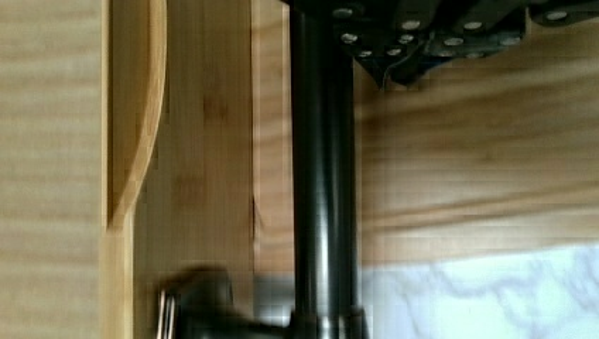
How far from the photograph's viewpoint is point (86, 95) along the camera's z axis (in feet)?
0.82

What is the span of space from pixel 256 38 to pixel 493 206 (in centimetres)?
13.9

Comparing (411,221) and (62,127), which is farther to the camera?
(62,127)

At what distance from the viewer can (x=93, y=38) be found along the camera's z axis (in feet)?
0.82

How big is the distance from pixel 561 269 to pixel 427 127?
0.286 feet

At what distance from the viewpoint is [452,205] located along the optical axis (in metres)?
0.20

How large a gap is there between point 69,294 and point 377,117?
0.19m

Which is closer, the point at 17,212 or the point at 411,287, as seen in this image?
the point at 411,287

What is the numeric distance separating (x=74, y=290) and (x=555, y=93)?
0.26m

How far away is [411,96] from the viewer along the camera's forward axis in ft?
0.68

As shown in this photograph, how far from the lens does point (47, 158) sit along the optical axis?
0.25 metres

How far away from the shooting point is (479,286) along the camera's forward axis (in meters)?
0.21

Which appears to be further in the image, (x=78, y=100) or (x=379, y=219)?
(x=78, y=100)

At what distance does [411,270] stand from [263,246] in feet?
0.24

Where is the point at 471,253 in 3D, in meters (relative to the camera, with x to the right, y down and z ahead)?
(0.076, 0.041, 0.202)

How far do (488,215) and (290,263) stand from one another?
9.5cm

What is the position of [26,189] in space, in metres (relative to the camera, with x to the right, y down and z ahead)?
(-0.164, 0.015, 0.256)

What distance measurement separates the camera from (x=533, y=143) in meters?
0.19

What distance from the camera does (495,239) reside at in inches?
7.79

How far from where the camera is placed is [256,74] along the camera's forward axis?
0.22 meters

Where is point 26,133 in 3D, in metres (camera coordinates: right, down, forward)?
(-0.167, -0.019, 0.260)
